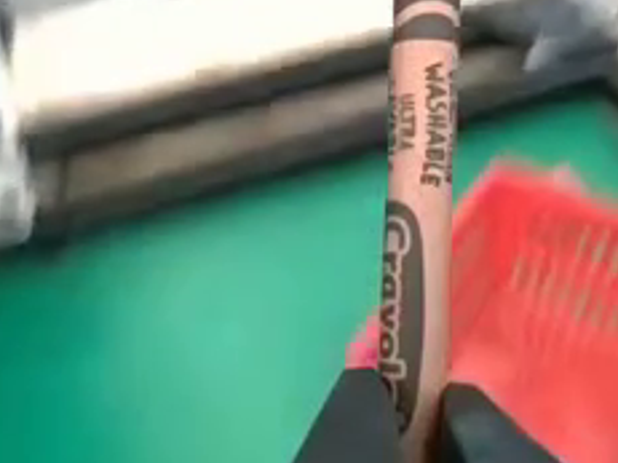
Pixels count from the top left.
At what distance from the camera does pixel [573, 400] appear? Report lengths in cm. 31.9cm
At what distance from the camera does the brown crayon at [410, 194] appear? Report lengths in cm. 10.2cm
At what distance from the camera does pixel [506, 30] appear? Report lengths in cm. 45.3cm
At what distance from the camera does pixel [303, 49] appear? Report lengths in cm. 46.4cm
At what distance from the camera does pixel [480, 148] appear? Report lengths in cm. 41.8cm
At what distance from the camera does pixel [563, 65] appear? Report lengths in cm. 43.6cm
